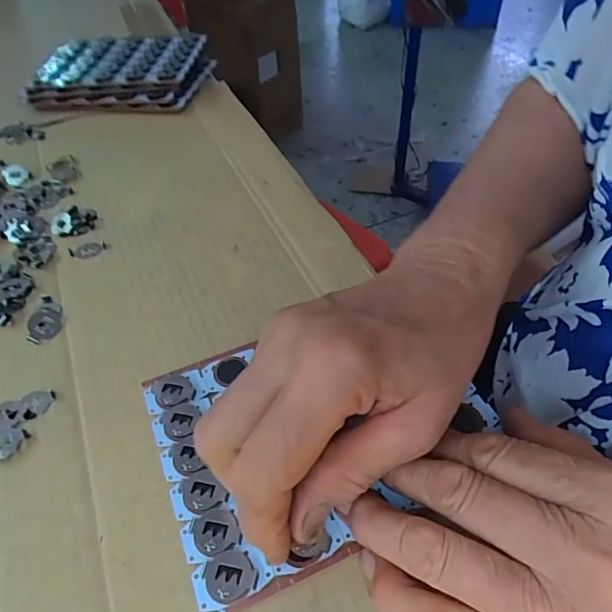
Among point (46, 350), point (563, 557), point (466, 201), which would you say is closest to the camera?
point (563, 557)

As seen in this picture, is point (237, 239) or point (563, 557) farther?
point (237, 239)

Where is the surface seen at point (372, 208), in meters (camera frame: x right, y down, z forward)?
(0.228, -0.335, 1.682)

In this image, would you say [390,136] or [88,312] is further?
[390,136]

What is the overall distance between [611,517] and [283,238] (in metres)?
0.239

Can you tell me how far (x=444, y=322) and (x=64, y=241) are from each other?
26.6 cm

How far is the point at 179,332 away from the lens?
27.7cm

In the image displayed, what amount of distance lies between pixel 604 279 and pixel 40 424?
286 mm

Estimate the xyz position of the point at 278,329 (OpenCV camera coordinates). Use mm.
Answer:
(-10, 9, 181)

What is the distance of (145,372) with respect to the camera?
0.850 ft

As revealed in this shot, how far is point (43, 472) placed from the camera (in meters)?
0.223

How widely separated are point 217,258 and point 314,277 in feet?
0.210

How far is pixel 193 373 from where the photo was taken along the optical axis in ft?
0.819

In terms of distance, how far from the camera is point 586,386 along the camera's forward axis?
0.242 metres

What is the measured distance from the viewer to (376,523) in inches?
6.87

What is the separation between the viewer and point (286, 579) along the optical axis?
0.186 m

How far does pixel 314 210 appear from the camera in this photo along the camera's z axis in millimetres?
345

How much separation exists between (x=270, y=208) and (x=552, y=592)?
27.6 cm

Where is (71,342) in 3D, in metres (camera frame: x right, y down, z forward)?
(-0.131, 0.021, 0.274)

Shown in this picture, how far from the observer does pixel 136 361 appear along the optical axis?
26.5 cm

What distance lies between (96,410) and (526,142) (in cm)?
28.2

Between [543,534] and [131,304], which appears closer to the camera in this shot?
[543,534]

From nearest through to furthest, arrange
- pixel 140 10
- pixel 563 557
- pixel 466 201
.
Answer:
pixel 563 557 → pixel 466 201 → pixel 140 10
